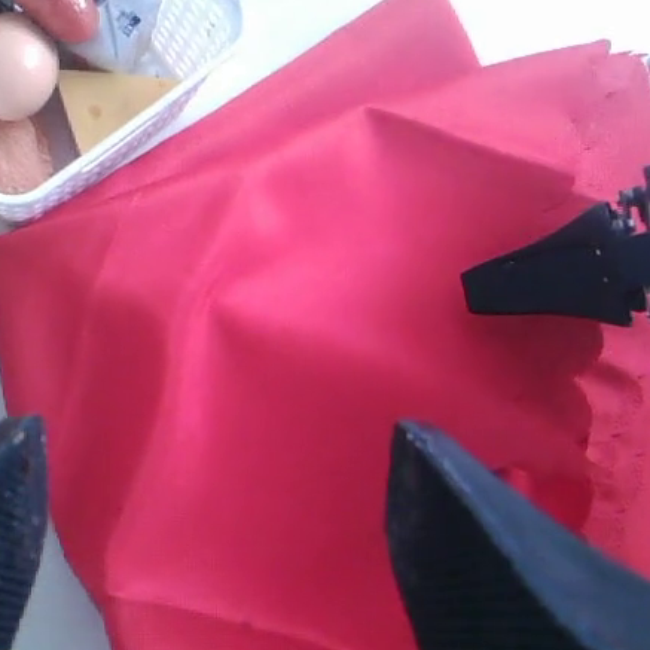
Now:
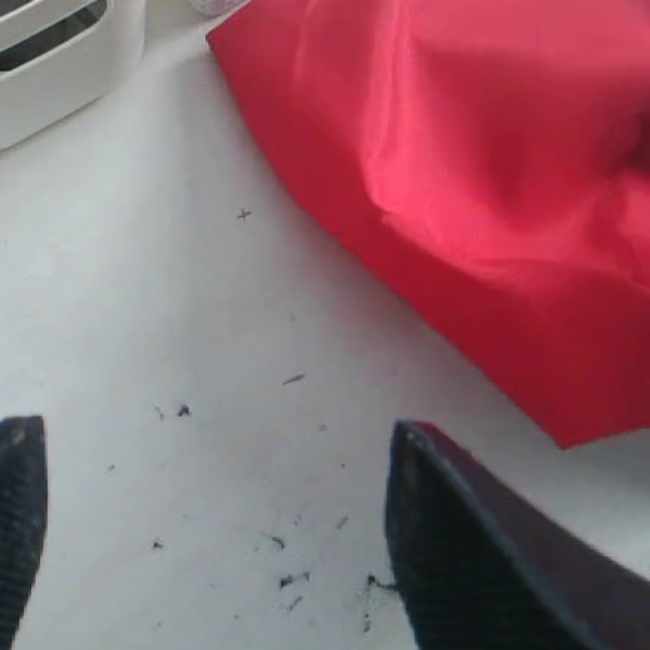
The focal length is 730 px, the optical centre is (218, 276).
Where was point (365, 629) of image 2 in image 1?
out of view
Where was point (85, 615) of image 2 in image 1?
out of view
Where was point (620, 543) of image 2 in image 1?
out of view
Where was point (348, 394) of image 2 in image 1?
out of view
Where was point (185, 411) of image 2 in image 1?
out of view
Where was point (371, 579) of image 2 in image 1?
out of view
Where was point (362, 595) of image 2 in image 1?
out of view
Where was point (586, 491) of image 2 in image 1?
out of view
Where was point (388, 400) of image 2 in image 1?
out of view
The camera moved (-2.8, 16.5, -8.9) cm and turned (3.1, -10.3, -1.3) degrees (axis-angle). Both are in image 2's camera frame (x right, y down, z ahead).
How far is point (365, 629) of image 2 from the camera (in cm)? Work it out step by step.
Same point in image 1: out of view, so can't triangulate
Depth ~ 40.8 cm
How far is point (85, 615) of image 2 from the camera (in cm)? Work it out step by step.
Same point in image 1: out of view, so can't triangulate
Depth ~ 40.1 cm
